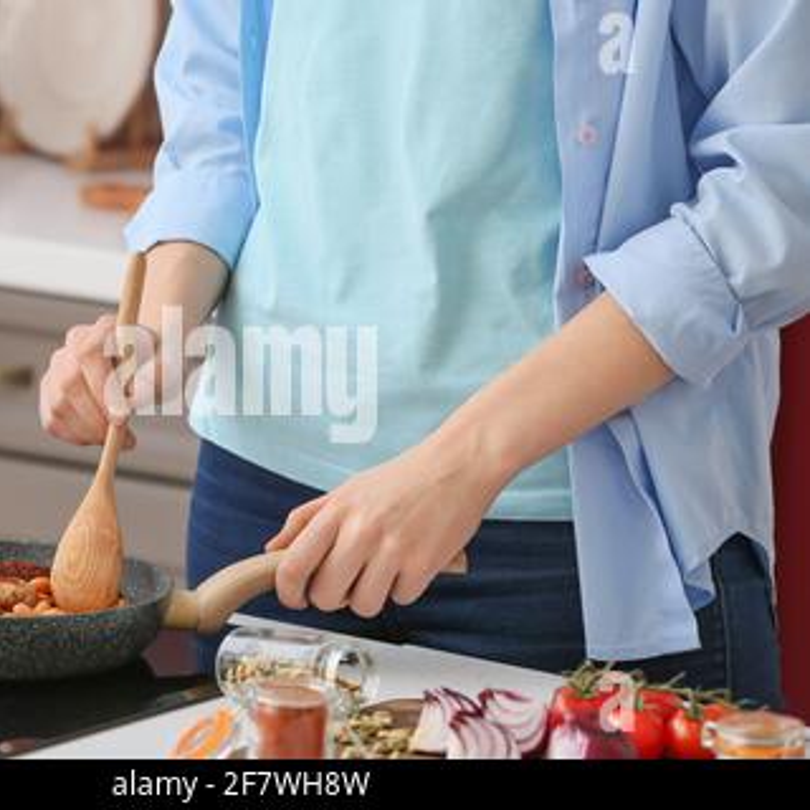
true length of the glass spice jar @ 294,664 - 0.1m.
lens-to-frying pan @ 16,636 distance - 2.3m.
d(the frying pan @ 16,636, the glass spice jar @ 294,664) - 0.2m.
